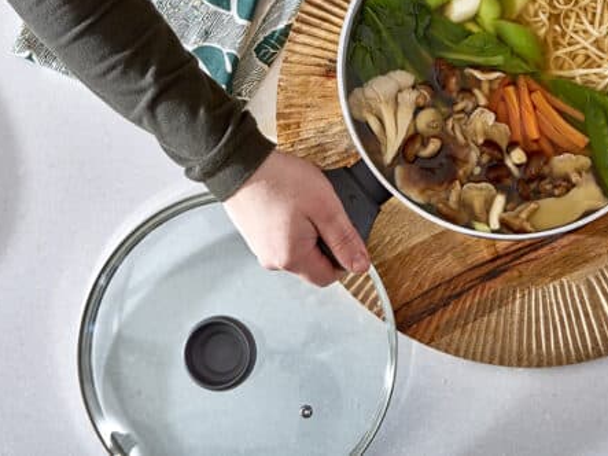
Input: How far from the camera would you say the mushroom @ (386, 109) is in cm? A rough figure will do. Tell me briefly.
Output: Close to 104 cm.
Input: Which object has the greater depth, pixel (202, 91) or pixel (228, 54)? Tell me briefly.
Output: Pixel (228, 54), I'd say.
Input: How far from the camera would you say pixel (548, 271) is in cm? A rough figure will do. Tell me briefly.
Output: 109 cm, roughly.
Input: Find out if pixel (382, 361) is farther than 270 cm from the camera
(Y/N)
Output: N.
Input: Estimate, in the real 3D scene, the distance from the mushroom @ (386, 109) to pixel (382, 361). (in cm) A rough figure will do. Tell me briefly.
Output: They're about 21 cm apart.
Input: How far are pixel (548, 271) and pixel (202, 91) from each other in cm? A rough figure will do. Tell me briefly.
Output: Looks like 31 cm.
